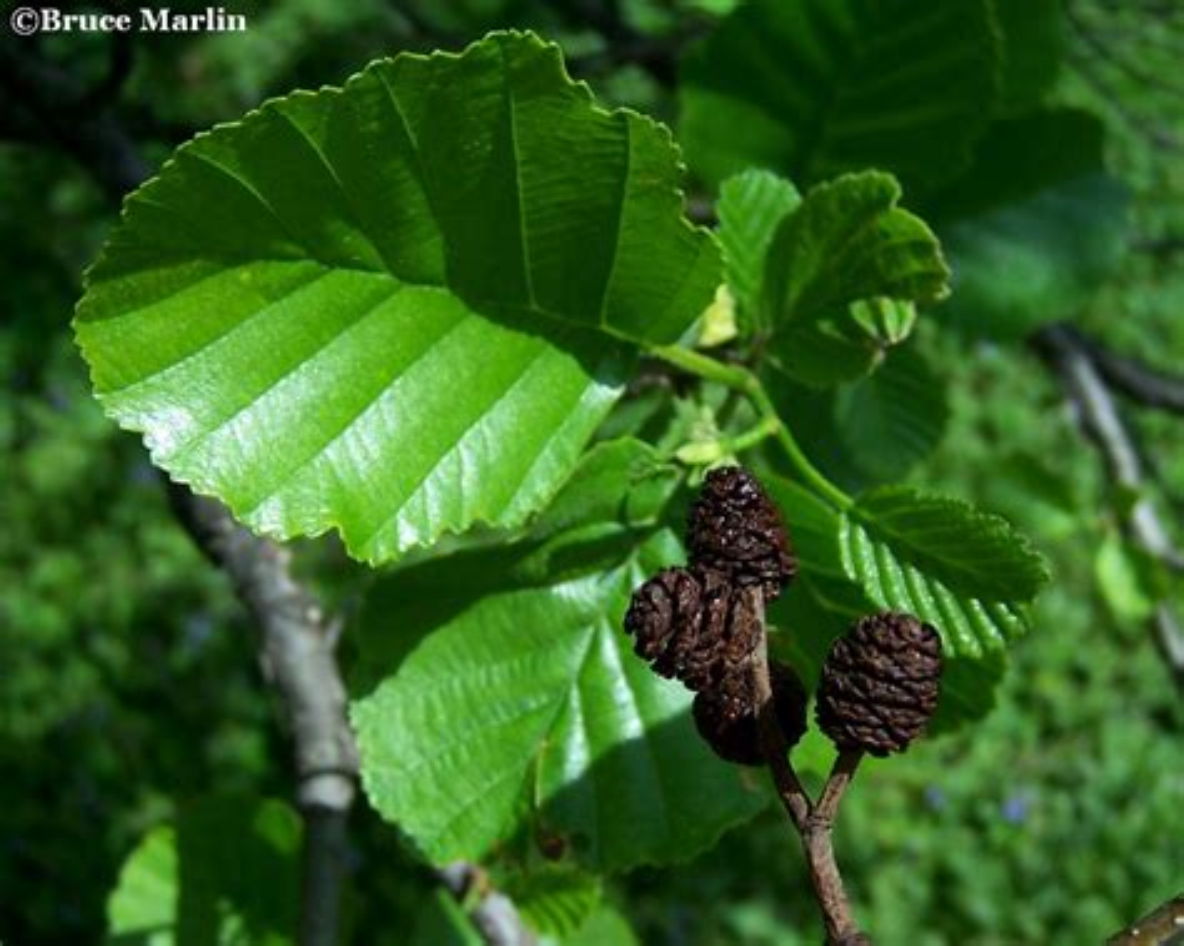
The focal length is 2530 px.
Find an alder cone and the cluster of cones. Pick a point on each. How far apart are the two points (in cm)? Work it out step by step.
Alder cone: at (880, 685), depth ≈ 24.9 cm
Cluster of cones: at (733, 630), depth ≈ 25.6 cm
Gap across the image ≈ 1.5 cm
Depth gap = 25.6 - 24.9 = 0.7 cm
Total distance = √(gap across the image² + depth gap²) = √(1.5² + 0.7²) = 1.7 cm
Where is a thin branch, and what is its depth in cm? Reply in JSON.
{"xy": [838, 785], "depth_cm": 24.3}
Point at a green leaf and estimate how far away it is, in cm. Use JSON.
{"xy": [395, 298], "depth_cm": 31.8}
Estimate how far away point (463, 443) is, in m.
0.32
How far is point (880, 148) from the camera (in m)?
0.41
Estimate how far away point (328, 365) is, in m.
0.31
